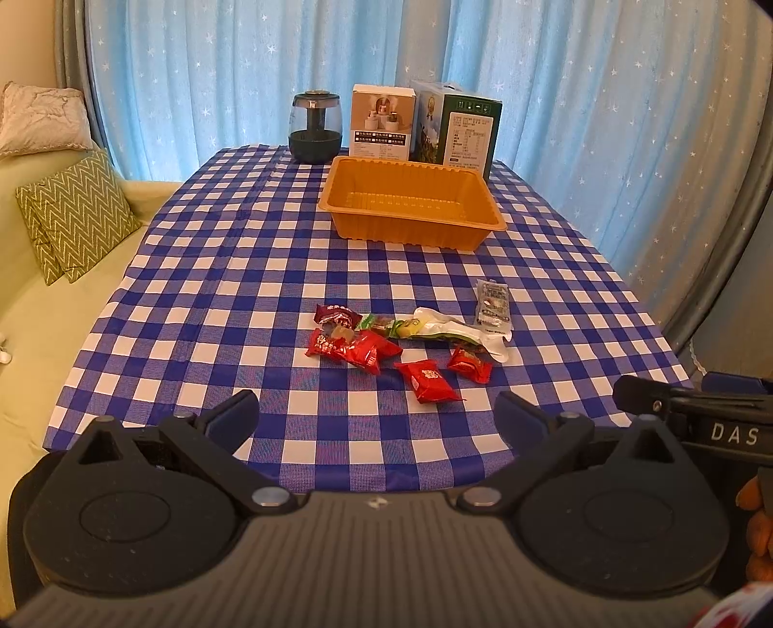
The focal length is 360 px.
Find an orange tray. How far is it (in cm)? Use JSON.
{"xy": [374, 199], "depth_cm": 64.2}
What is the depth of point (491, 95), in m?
0.831
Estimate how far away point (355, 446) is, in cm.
29.6
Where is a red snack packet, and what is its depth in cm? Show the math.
Location: (430, 387)
Edges: (414, 392), (439, 373)
Apparent size = √((439 − 414)² + (392 − 373)²) = 31 px
Actual size ≈ 3.0 cm
Distance from the camera = focal length × actual size / apparent size = 360 × 3.0 / 31 = 34.8 cm
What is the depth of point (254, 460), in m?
0.277
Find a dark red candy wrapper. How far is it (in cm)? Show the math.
Location: (336, 315)
Edges: (316, 312), (360, 319)
Apparent size = √((360 − 316)² + (319 − 312)²) = 45 px
Actual size ≈ 5.0 cm
Distance from the camera = focal length × actual size / apparent size = 360 × 5.0 / 45 = 40.0 cm
